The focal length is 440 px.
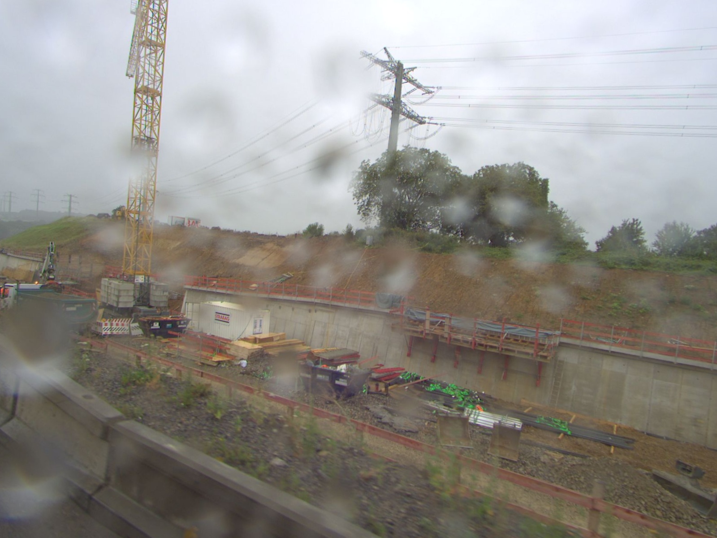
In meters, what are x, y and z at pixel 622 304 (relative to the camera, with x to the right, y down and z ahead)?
(19.05, 2.50, 32.50)

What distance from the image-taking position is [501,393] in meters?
29.9

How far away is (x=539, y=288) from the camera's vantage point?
119ft

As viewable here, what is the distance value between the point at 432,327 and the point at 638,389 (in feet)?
42.6

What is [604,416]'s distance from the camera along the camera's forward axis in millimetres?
26597

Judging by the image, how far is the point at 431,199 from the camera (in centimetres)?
6638

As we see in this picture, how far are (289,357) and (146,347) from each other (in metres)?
10.0

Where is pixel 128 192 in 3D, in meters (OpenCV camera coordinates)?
(-19.84, -6.36, 37.80)

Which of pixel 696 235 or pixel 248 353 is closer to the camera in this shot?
pixel 248 353

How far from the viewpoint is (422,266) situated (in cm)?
4405

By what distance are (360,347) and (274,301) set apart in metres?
11.0

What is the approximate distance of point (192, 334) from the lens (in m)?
32.2

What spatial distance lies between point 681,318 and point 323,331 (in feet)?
86.0

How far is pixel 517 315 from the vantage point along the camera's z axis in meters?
33.3

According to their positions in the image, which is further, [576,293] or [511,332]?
[576,293]

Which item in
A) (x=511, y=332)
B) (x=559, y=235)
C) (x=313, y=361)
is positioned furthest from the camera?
(x=559, y=235)

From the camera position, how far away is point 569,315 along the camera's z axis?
1278 inches

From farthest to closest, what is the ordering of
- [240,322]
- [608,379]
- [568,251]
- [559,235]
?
[559,235] > [568,251] > [240,322] > [608,379]

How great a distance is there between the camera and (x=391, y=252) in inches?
1904

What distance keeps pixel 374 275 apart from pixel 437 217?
26939 millimetres

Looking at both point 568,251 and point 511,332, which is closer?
point 511,332

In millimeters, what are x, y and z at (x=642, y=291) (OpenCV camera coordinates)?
(20872, 1625, 33052)

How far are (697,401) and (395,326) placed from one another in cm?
1794
